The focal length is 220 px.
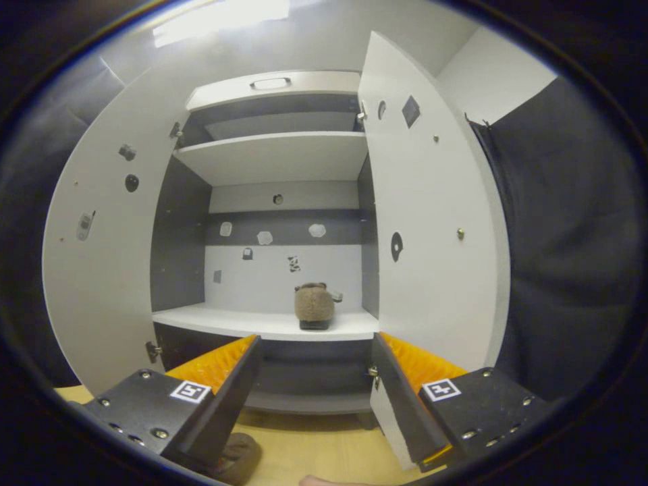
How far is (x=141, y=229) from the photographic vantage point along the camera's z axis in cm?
32.0

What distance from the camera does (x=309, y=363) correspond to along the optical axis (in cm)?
51.6

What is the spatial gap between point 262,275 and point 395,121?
57.6 centimetres

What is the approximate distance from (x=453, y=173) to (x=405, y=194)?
0.333 ft

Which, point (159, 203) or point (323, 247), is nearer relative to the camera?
point (159, 203)

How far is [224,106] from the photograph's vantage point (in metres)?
0.451

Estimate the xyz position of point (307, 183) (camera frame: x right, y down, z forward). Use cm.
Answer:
(-5.4, -22.2, 69.1)

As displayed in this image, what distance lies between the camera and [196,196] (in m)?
0.567

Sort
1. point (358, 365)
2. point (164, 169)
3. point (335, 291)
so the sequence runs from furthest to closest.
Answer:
point (335, 291), point (358, 365), point (164, 169)

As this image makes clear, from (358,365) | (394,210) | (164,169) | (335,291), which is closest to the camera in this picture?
(394,210)

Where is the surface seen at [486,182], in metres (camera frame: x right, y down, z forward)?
(0.109, -0.047, 0.110)

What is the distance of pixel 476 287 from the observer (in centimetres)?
11.8

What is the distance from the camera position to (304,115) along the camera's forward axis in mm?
539

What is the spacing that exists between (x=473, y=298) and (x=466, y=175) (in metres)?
0.099

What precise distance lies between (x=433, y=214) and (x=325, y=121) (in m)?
0.568

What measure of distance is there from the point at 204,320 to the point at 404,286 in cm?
39.6

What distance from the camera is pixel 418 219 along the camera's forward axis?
21.1 cm

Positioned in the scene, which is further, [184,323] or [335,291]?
[335,291]

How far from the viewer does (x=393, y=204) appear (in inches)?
11.32

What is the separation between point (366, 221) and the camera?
56.5 cm

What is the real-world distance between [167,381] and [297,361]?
56.4 centimetres

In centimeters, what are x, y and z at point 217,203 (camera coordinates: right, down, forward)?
(-36.4, -15.6, 66.5)
